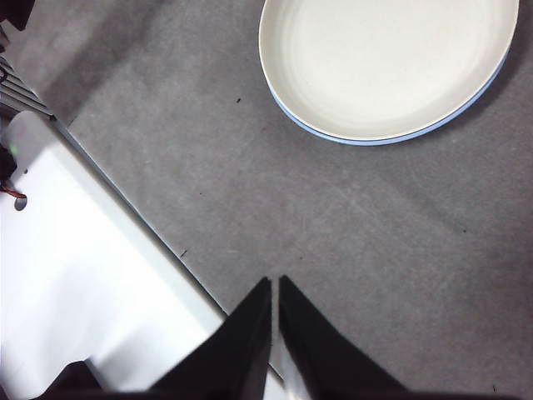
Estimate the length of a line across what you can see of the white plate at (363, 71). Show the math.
True size ≈ 18.1 cm
Edges: (264, 72), (496, 72)
Apparent size = 496 - 264 = 232 px
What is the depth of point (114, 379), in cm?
34.7
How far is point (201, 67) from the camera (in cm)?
39.5
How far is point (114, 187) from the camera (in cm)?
40.3
